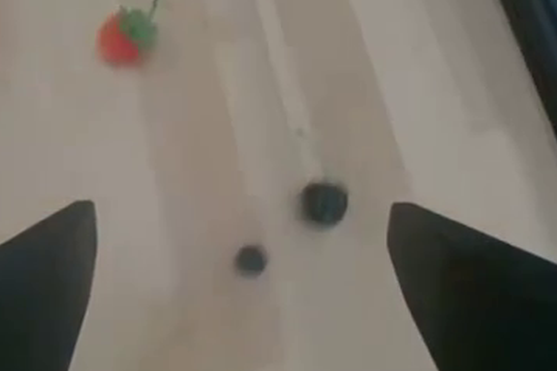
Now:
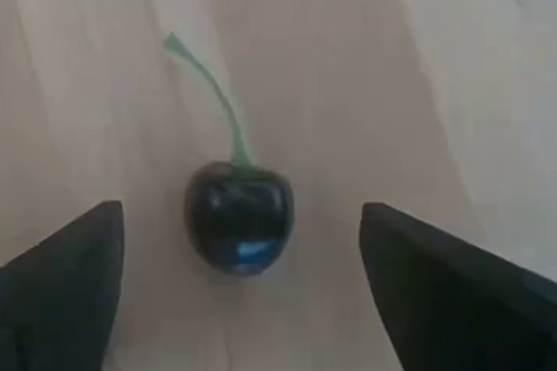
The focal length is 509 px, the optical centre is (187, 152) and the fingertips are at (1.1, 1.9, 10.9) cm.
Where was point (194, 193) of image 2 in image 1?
[305, 196]
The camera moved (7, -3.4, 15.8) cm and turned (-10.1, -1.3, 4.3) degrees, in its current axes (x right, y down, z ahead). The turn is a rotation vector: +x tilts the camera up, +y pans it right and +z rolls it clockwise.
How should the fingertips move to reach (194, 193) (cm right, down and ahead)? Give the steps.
Same point in image 1: (305, 196)
Lens distortion: small
Without the rotation = (305, 196) rotated by (10.1, 1.3, -4.3) degrees = (317, 97)
Shift in x = 317 - 194 = 123 px
Pixels from centre = 317 - 187 = 130 px
Depth = (focal length * move right - pixels from centre * move ahead) / shift = (509 * 7 - 130 * 15.8) / 123 = (3563 - 2054) / 123 = 1509 / 123 = 12.3 cm
Right of the camera = (x - centre x) * depth / focal length = (194 - 187) * 12.3 / 509 = 0.2 cm
Down from the camera = (y - centre y) * depth / focal length = (193 - 152) * 12.3 / 509 = 1.0 cm
Offset = (right, down, depth) - fingertips = (0.2, 1.0, 12.3) - (1.1, 1.9, 10.9) = (-0.9, -0.9, 1.4) cm
Between the fingers? no
